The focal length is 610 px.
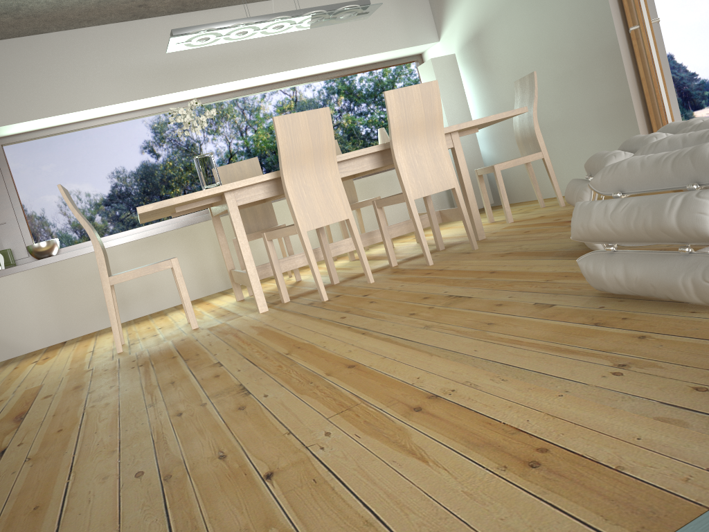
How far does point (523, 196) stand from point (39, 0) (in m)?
4.32

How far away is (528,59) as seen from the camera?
17.3 ft

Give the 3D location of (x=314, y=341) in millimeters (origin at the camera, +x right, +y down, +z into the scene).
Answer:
(-156, 370, 2410)

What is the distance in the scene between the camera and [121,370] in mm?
2981

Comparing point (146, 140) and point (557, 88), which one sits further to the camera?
point (146, 140)

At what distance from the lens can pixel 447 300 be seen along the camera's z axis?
2.47 metres

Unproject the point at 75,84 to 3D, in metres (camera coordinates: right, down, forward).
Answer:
(-2.31, -1.35, 5.08)

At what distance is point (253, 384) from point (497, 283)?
3.58 feet

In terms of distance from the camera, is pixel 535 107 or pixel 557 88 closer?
pixel 535 107

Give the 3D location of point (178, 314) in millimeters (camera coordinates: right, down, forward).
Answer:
(-1317, 504, 4605)

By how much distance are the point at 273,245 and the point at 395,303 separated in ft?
3.87

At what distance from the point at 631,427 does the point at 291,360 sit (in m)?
1.36

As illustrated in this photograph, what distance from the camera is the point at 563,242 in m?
3.06

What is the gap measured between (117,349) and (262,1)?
3.60 m

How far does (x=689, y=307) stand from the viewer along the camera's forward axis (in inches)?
62.4

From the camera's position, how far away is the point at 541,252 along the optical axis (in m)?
2.95

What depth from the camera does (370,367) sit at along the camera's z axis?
73.0 inches

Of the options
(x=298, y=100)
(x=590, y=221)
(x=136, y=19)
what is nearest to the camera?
(x=590, y=221)

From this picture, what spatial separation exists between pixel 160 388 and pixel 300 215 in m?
1.29

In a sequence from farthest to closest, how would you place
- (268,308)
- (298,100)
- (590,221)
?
1. (298,100)
2. (268,308)
3. (590,221)

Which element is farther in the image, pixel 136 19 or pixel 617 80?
pixel 136 19

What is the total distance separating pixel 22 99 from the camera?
493 centimetres

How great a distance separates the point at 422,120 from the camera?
3.55 meters
